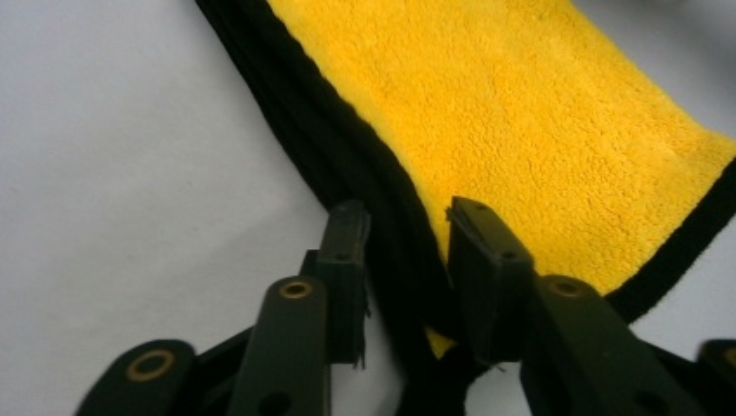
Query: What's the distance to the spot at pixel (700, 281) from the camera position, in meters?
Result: Approx. 0.140 m
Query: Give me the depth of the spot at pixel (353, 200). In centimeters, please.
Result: Approx. 10.5 cm
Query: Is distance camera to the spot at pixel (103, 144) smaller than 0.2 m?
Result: Yes
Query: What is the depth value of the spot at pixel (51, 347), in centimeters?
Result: Approx. 9.9 cm
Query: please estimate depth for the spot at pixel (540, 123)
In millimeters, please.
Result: Approx. 150 mm
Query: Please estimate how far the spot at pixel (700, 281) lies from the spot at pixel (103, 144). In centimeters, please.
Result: Approx. 21.8 cm
